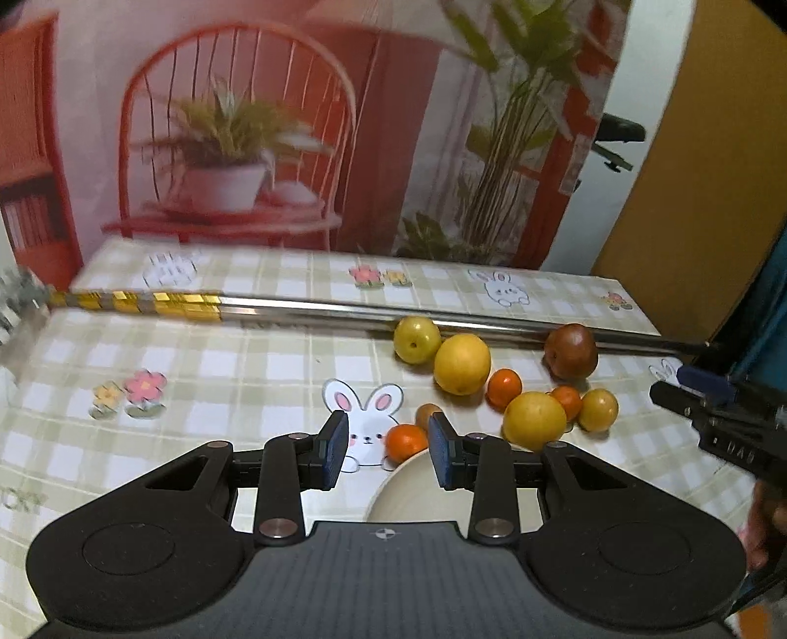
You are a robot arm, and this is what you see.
> Let's figure out how wide the yellow-green fruit at pixel (417, 339) is. (in centimetres) A rough figure will do. Just the number.
5
> Who's farther from the camera here, the dark red fruit at pixel (571, 352) or the cream plate?
dark red fruit
